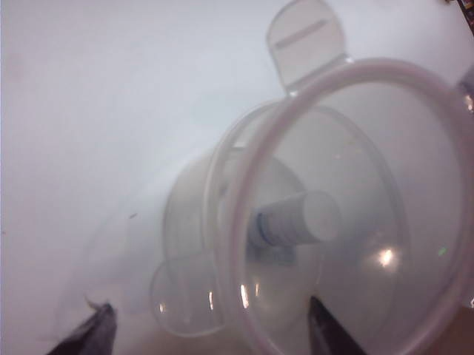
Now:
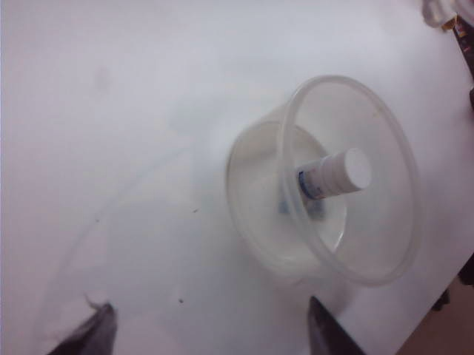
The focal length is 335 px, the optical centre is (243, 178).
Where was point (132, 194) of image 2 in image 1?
[51, 200]
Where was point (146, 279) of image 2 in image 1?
[67, 297]
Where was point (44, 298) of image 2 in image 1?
out of view
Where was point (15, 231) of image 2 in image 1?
out of view
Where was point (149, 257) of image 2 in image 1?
[71, 272]
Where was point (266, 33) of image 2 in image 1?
[228, 11]
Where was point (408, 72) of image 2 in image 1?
[405, 50]
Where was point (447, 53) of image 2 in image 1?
[452, 28]
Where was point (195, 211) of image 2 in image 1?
[133, 215]
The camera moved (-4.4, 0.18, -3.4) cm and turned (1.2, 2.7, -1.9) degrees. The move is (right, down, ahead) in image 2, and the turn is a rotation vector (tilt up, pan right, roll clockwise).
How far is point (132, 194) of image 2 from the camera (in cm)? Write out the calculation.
Match in image 1: (51, 200)
Lens distortion: small
Corrected for the turn = (51, 200) rotated by (-1.2, -2.7, 1.9) degrees = (28, 201)
Parallax in x = 28 − 132 = -104 px
Pixels from centre = 28 − 243 = -215 px
Depth = (focal length × move right − pixels from centre × move ahead) / parallax = (335 × (-4.4) − (-215) × (-3.4)) / (-104) = (-1474 − 731) / (-104) = -2205 / (-104) = 21.2 cm
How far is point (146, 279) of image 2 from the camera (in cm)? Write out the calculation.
Match in image 1: (67, 297)
Lens distortion: small
Corrected for the turn = (67, 297) rotated by (-1.2, -2.7, 1.9) degrees = (41, 302)
Parallax in x = 41 − 146 = -105 px
Pixels from centre = 41 − 243 = -202 px
Depth = (focal length × move right − pixels from centre × move ahead) / parallax = (335 × (-4.4) − (-202) × (-3.4)) / (-105) = (-1474 − 686.8) / (-105) = -2160.8 / (-105) = 20.6 cm
